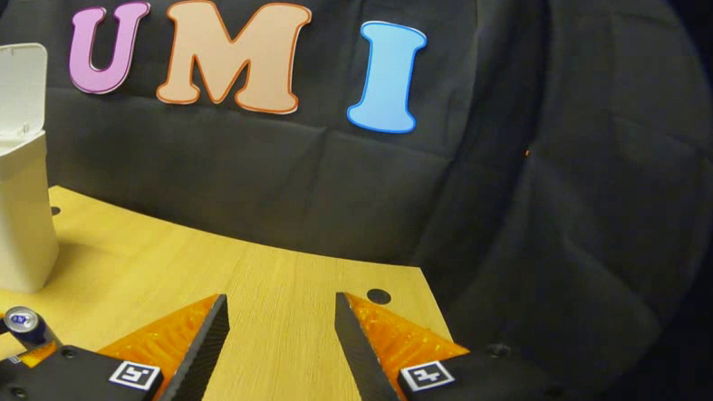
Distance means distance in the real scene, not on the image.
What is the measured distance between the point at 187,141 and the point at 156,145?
0.296 feet

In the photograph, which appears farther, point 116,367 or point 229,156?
point 229,156

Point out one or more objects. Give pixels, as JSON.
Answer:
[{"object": "can", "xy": [24, 325]}]

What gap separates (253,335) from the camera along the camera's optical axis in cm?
40.4

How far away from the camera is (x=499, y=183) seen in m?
0.789

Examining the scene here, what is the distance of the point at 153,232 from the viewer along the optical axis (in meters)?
0.573

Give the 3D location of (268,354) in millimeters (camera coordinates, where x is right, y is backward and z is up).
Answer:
(-115, -376, -263)

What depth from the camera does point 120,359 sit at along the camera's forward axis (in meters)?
0.058

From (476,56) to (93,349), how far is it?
1.046 m

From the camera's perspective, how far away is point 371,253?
2.583 ft

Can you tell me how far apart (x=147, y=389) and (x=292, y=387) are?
14.32 inches

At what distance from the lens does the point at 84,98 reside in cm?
49.8

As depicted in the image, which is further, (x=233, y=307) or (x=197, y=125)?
(x=197, y=125)

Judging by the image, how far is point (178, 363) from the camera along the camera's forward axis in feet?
0.244

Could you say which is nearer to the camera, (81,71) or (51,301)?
(51,301)

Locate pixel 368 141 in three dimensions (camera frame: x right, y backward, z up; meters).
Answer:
(0.031, -0.679, 0.154)

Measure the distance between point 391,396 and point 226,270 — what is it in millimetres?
545

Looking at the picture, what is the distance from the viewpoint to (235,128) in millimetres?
618
